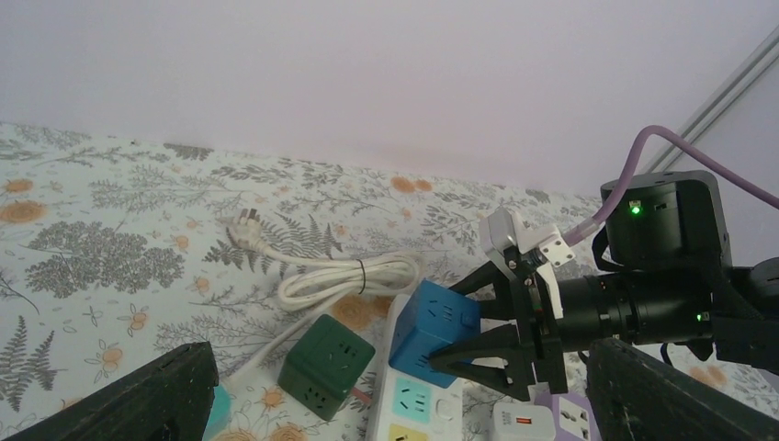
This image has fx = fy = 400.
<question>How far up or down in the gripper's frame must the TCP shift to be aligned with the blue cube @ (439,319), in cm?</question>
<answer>Down 14.3 cm.</answer>
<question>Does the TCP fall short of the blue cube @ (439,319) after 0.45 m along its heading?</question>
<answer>No.</answer>
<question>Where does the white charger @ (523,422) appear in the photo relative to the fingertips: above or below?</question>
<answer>Below.</answer>
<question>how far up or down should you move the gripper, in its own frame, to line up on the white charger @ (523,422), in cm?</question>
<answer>Down 23.2 cm.</answer>
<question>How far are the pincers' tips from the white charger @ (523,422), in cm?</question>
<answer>30.5 cm.</answer>
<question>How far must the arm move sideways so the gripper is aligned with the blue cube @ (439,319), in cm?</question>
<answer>Right 3.6 cm.</answer>
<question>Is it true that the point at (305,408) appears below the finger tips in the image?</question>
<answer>Yes.</answer>
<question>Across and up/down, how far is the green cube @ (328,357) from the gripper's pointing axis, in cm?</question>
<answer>Left 5.4 cm and down 16.3 cm.</answer>
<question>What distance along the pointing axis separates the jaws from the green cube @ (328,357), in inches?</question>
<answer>6.6 in.</answer>
